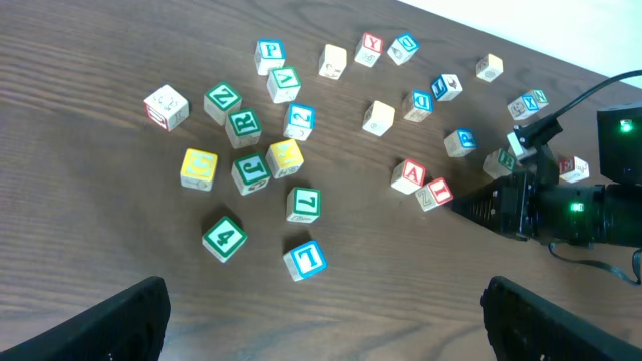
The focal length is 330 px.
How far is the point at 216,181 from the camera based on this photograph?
1.151 ft

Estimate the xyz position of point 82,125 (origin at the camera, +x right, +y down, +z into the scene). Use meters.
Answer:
(-0.243, -0.056, 0.325)

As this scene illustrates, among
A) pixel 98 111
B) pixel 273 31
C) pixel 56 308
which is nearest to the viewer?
pixel 56 308

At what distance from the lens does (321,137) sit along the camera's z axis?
41.7cm

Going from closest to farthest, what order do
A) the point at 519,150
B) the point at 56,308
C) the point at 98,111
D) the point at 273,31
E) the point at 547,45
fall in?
the point at 56,308 → the point at 98,111 → the point at 519,150 → the point at 273,31 → the point at 547,45

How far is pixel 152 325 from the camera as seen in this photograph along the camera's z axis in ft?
0.29

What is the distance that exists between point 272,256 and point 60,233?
19.2cm

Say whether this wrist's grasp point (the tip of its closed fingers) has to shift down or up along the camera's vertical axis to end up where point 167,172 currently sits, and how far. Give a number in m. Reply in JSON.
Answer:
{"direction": "up", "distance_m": 0.042}

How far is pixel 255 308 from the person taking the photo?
1.048ft

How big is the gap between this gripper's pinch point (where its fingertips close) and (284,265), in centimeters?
25.7

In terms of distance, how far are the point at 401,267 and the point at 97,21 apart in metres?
0.46

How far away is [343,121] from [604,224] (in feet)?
0.96

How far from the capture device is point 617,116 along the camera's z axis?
264 mm

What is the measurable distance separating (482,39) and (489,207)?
16.01 inches

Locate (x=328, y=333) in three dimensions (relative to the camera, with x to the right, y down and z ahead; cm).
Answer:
(0.5, 15.7, 33.4)

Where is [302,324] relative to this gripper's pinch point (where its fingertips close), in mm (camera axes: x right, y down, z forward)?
(-20, 111, 233)

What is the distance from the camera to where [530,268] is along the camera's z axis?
456 millimetres

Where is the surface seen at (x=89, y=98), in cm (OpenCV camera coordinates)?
(-24.4, -8.6, 33.7)

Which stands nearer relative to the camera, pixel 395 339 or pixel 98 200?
pixel 98 200

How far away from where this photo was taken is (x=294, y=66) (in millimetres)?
443

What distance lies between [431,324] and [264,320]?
7.67 inches

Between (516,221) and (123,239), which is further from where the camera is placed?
(516,221)

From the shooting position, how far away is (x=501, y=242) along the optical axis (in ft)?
1.49

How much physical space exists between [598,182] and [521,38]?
12.46 inches

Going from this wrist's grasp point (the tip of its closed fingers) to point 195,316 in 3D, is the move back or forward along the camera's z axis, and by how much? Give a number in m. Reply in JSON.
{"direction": "forward", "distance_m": 0.204}

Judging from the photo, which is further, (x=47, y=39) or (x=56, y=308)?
(x=47, y=39)

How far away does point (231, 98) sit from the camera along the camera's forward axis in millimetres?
358
